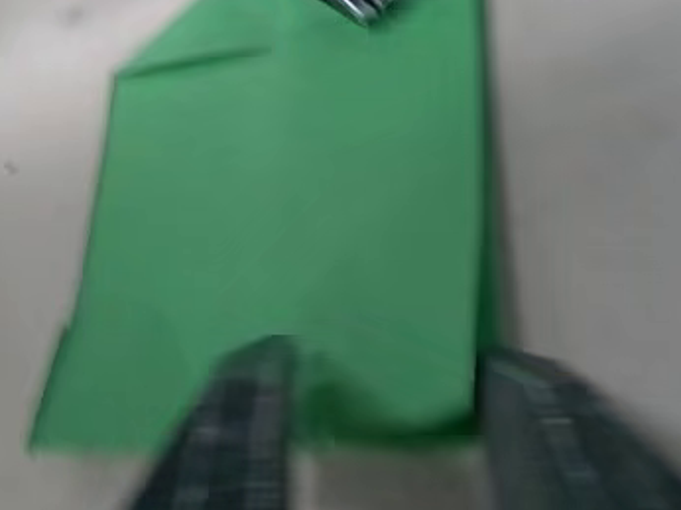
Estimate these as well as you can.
Q: Please tell me whether the spot at (26, 154) or the spot at (453, 170) is farther from the camera.
A: The spot at (26, 154).
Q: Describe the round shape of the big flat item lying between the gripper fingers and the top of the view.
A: It isn't round; it has straight edges and corners.
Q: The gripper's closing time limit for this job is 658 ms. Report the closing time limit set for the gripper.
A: The gripper's closing time limit is 658 ms.
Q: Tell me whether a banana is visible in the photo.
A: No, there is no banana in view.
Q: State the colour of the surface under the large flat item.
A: The surface is a light grey.
